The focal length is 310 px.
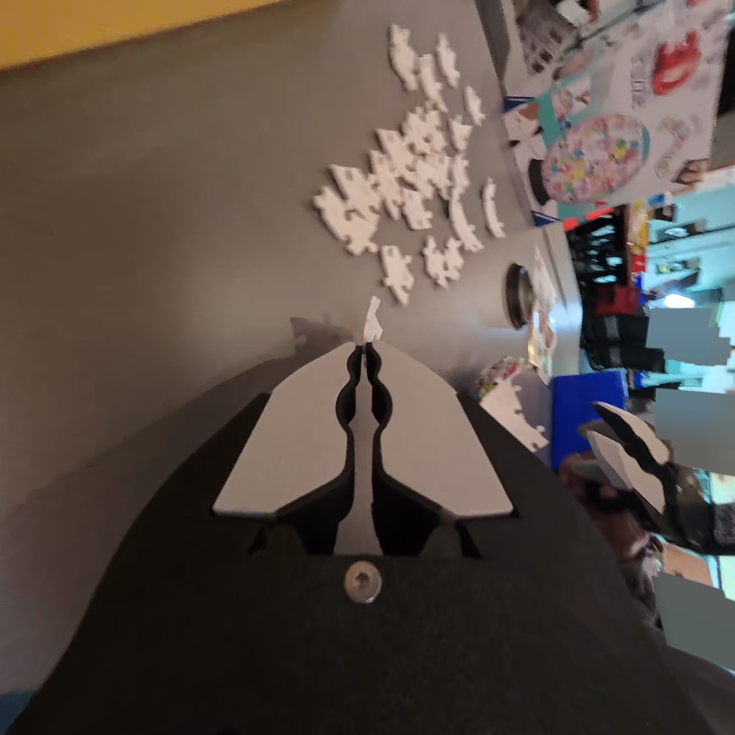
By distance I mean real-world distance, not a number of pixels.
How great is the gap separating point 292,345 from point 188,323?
0.044m

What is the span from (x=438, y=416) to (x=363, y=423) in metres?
0.096

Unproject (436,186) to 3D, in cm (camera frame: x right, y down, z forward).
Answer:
(5.6, -14.7, 25.0)

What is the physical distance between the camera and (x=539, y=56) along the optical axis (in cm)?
173.2

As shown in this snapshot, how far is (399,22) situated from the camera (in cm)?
21.9

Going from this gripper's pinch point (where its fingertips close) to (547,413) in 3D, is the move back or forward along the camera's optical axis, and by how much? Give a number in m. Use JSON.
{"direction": "forward", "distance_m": 0.400}

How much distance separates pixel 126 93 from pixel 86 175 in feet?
0.106

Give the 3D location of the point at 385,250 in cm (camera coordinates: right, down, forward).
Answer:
(1.1, -7.3, 19.2)

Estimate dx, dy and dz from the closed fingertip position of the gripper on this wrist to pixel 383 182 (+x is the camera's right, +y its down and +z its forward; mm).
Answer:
(11, -107, 52)

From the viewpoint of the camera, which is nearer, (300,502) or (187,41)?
(300,502)

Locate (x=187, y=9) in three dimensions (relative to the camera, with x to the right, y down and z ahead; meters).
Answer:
(-0.063, -0.126, 0.109)

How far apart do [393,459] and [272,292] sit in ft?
0.314

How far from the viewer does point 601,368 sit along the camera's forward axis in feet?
11.634

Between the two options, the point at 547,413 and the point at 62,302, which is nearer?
the point at 62,302

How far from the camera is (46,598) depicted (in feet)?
0.268

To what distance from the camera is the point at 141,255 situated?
3.92 inches

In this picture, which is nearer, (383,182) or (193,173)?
(193,173)

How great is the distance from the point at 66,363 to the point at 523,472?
0.123 m

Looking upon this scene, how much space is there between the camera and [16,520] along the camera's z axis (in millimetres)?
78

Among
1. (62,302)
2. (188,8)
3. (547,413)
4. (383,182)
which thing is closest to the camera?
(62,302)

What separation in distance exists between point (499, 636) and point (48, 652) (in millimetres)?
116

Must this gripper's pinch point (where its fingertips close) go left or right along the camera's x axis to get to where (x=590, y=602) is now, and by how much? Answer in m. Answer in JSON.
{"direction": "right", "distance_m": 0.037}

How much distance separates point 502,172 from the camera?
38.8 cm

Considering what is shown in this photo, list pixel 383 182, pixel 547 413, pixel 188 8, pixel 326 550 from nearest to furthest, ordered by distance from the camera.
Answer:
pixel 188 8, pixel 326 550, pixel 383 182, pixel 547 413

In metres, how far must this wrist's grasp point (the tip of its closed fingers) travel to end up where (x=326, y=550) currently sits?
0.103

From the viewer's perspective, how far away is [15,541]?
0.078 meters

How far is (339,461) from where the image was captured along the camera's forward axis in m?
0.073
